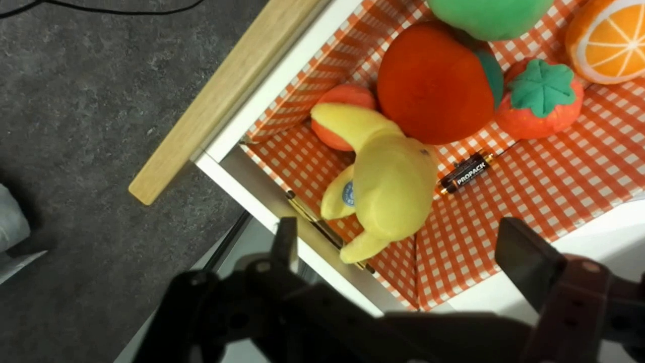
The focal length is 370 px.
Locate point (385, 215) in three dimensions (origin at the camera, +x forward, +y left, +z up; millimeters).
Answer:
(202, -33, -18)

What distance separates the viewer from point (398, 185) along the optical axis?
0.667ft

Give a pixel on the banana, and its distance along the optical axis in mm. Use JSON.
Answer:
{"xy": [393, 186], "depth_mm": 202}

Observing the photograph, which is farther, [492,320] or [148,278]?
[148,278]

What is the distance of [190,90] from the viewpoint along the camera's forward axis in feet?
3.687

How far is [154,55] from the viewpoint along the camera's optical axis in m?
1.096

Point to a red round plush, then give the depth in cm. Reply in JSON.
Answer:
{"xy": [436, 83], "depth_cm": 22.4}

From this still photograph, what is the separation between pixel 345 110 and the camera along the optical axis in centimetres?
24.9

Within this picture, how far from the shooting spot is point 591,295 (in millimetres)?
95

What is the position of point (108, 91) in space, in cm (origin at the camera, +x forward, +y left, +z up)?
(117.6, 68.6, 28.8)

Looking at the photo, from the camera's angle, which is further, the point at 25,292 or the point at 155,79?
the point at 25,292

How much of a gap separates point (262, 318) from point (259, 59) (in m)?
0.133

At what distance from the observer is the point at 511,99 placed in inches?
10.03

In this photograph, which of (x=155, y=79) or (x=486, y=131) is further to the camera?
(x=155, y=79)

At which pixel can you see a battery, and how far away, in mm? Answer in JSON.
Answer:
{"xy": [466, 171], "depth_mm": 311}

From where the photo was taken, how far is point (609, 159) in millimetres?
230

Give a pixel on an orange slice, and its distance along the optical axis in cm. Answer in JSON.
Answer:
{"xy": [612, 43], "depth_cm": 22.9}

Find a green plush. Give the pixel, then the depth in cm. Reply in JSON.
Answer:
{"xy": [494, 15], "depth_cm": 18.8}

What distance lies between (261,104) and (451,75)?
0.117 metres

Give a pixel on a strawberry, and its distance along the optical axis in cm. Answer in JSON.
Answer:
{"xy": [536, 100], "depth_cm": 24.6}

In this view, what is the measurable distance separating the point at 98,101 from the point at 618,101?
1.345m

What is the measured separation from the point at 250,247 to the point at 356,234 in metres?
0.396

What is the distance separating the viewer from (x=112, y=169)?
1.307m
